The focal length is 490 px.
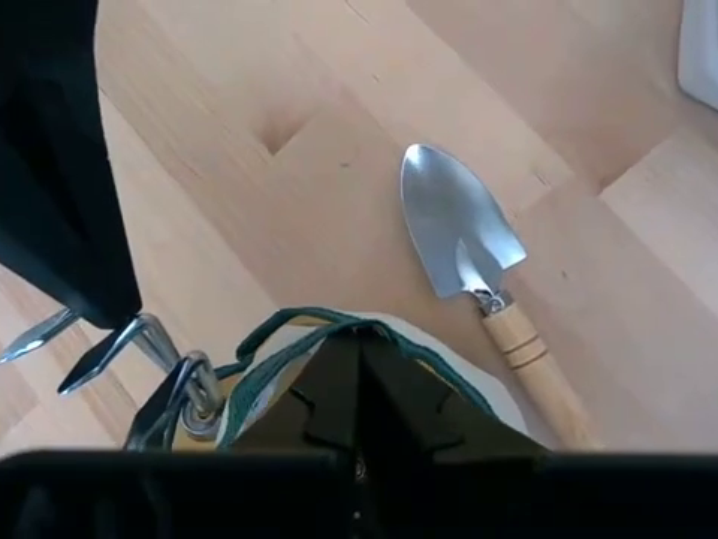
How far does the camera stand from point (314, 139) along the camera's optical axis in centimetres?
23.5

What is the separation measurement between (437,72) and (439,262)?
0.291 ft

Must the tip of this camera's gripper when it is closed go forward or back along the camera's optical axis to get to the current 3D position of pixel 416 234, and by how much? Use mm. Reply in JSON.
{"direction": "forward", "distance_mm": 114}

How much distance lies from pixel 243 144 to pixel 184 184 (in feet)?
0.122

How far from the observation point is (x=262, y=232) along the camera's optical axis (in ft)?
0.781

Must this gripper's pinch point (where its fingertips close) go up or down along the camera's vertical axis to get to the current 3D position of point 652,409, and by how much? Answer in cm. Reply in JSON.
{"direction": "down", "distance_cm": 4.1}

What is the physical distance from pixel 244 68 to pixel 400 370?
20.7 cm

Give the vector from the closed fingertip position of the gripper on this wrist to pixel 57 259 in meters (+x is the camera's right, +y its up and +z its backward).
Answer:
(-0.060, 0.020, 0.019)

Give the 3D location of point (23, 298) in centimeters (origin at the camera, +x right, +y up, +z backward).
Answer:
(-19.0, -1.7, -25.6)

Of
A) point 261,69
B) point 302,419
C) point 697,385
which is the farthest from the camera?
point 261,69

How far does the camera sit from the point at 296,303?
23.6cm

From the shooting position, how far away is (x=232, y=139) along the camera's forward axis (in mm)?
240

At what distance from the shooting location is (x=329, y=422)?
0.211ft

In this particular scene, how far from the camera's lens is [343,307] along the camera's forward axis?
0.233 meters

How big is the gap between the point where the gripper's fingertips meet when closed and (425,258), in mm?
117

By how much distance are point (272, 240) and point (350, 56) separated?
0.317ft

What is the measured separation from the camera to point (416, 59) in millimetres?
229

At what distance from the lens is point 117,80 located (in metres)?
0.249

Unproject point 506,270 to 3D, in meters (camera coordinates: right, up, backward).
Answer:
(0.065, 0.000, -0.223)

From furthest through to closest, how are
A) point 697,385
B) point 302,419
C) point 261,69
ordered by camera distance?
point 261,69, point 697,385, point 302,419

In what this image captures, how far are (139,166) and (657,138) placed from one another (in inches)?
9.61

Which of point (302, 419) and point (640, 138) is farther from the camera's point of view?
point (640, 138)

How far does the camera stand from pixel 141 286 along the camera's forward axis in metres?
0.246

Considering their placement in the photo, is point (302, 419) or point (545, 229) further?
point (545, 229)

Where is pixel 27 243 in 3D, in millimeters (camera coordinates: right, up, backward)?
(-63, 5, -86)

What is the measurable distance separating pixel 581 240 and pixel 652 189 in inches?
1.39
